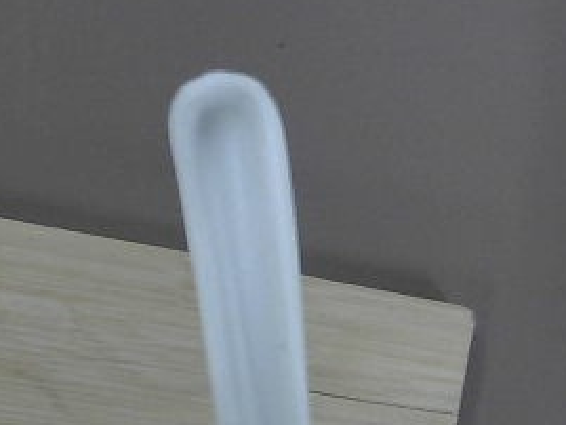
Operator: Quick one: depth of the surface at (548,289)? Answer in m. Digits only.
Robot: 0.332
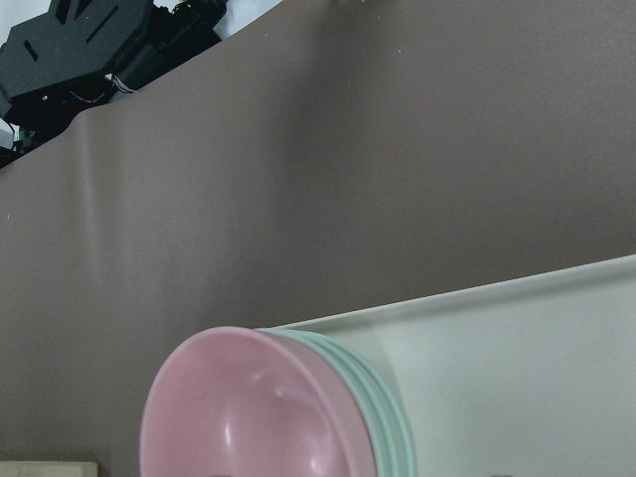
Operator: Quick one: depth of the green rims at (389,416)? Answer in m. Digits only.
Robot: 0.227
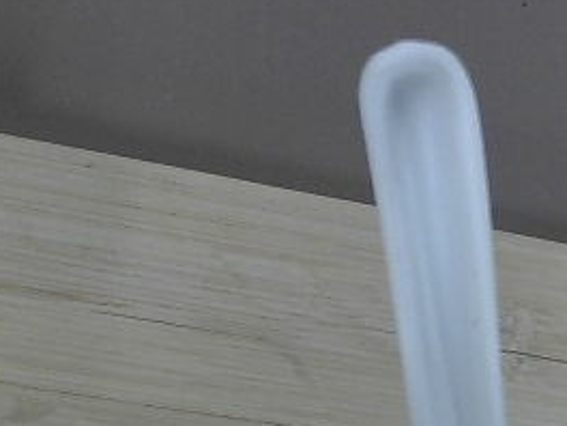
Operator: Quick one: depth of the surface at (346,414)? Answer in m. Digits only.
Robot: 0.279
